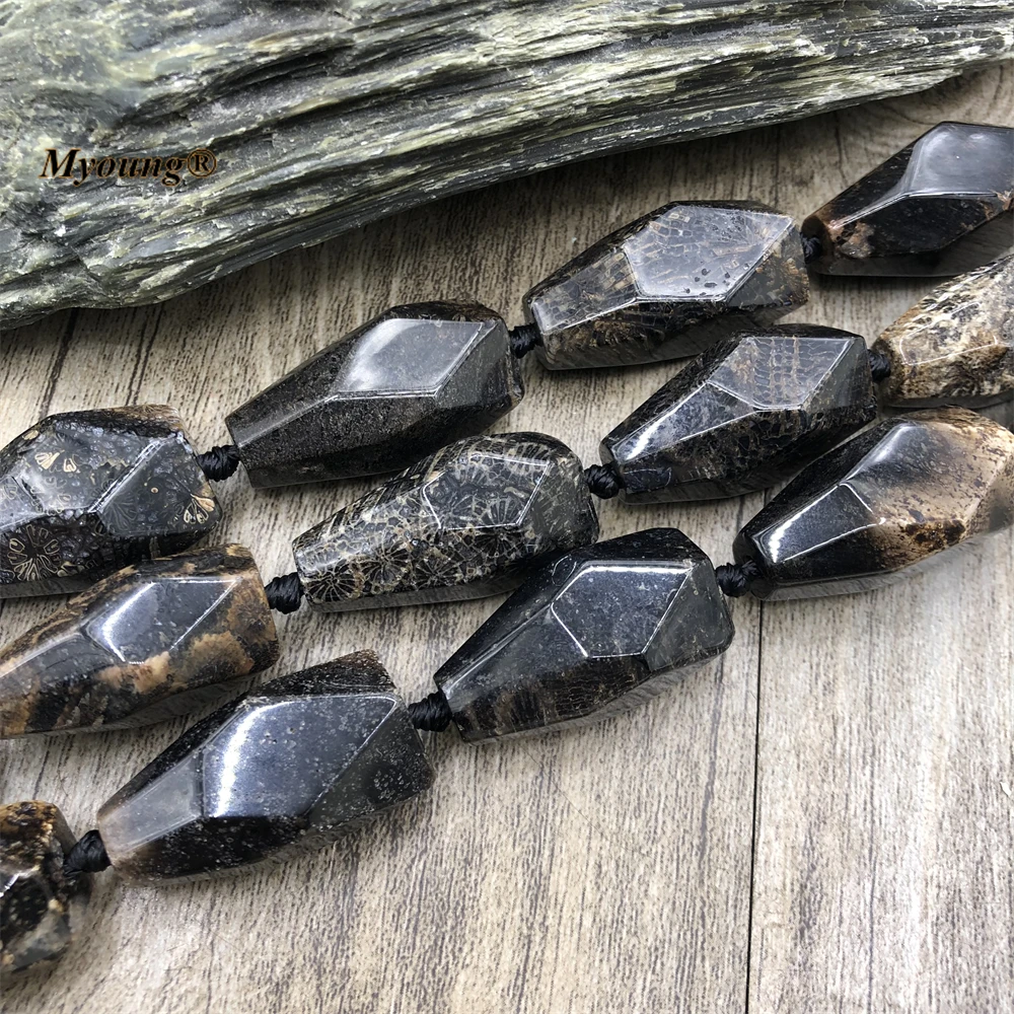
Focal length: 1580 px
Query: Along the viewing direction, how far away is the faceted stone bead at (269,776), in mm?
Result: around 163 mm
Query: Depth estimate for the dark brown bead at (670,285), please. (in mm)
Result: around 188 mm
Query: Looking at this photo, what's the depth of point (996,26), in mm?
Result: around 198 mm
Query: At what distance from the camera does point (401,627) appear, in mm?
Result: around 181 mm
